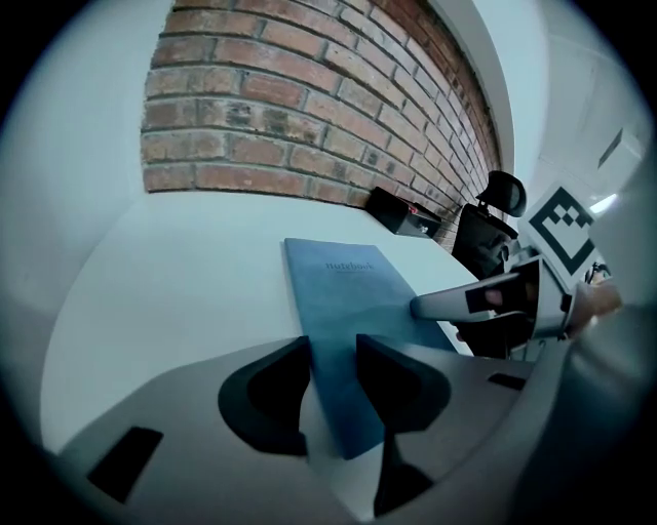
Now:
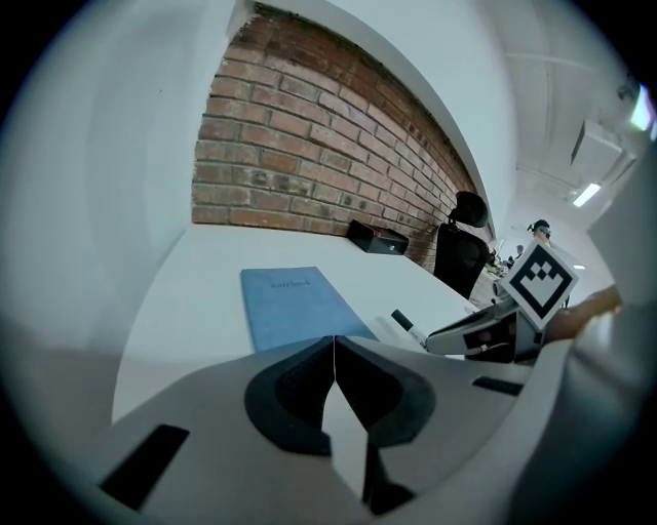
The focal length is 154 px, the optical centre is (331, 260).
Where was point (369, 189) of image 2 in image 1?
[400, 147]
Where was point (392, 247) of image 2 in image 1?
[425, 229]
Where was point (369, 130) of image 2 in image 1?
[407, 69]
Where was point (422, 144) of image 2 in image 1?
[463, 104]
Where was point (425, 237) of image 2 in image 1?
[448, 217]
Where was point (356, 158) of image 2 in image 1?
[389, 101]
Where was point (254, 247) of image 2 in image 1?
[221, 227]
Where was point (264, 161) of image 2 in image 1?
[248, 88]
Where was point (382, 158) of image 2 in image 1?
[420, 109]
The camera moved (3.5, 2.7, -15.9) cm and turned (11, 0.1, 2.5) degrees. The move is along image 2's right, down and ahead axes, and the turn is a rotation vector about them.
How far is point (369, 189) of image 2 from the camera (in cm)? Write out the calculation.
In image 1: (400, 147)
Lens distortion: too large to triangulate
Depth by eye ≈ 58.4 cm
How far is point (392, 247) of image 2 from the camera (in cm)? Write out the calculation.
In image 1: (425, 229)
Lens distortion: too large to triangulate
Depth by eye ≈ 60.3 cm
